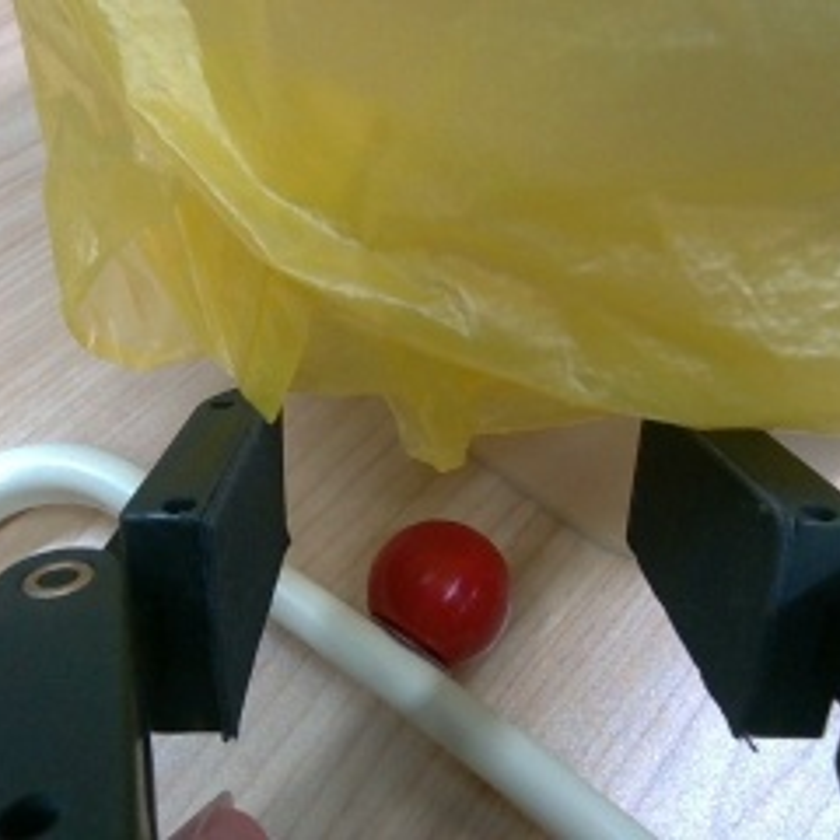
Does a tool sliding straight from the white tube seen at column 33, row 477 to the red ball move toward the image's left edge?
no
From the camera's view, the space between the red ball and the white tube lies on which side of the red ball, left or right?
left
